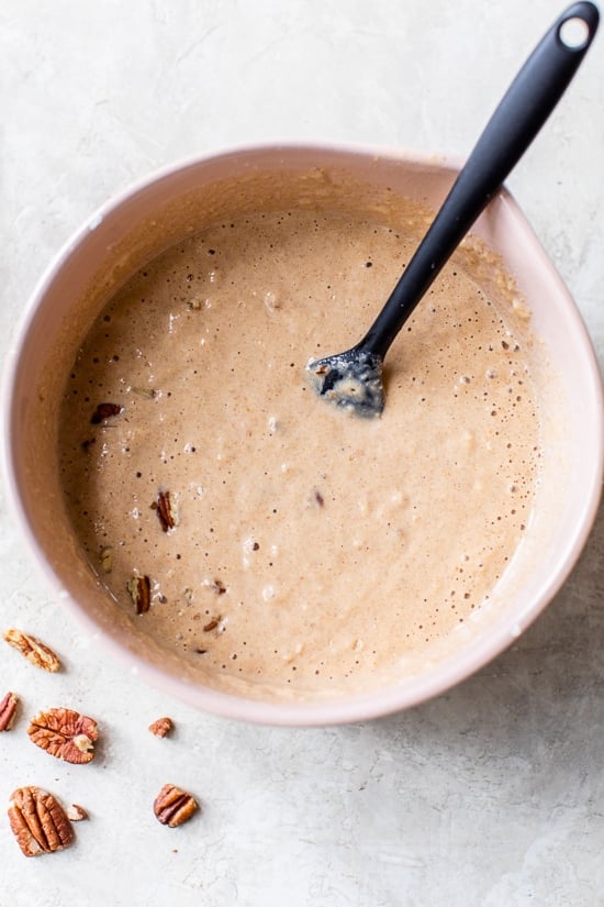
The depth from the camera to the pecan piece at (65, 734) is 63 cm.
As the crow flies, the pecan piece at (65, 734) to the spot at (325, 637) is 11 cm.
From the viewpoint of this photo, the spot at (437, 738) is 63 cm away.
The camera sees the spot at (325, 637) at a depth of 60 cm.
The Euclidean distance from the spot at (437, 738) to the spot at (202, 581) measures 11 cm.
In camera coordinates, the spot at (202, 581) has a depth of 60 cm.
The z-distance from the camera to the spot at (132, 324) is 62 cm.
